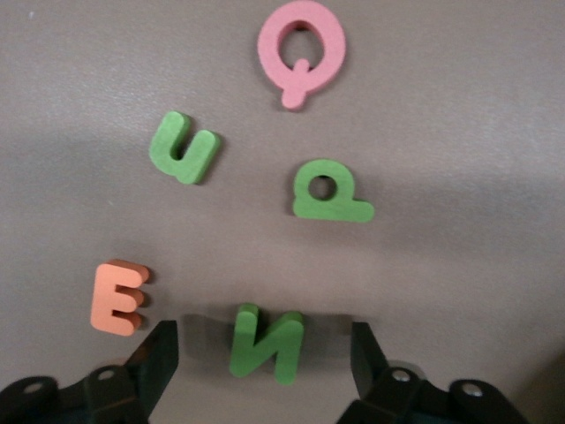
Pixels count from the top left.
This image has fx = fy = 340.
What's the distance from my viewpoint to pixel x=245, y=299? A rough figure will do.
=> Around 0.15m.
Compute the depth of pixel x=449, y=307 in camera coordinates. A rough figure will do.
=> Around 0.15m.
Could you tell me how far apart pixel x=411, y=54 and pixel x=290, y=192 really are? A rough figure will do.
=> Around 0.07m.
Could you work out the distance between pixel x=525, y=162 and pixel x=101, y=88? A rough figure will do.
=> Around 0.18m.
